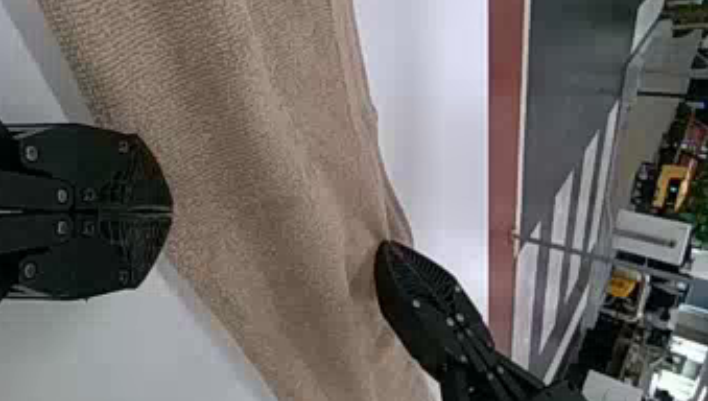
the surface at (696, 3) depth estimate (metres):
7.0
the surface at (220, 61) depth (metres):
0.2
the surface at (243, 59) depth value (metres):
0.2
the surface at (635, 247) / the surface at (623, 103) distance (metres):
2.3
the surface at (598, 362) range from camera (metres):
8.2
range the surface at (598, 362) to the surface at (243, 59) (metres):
9.6
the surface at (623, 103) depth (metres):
6.0
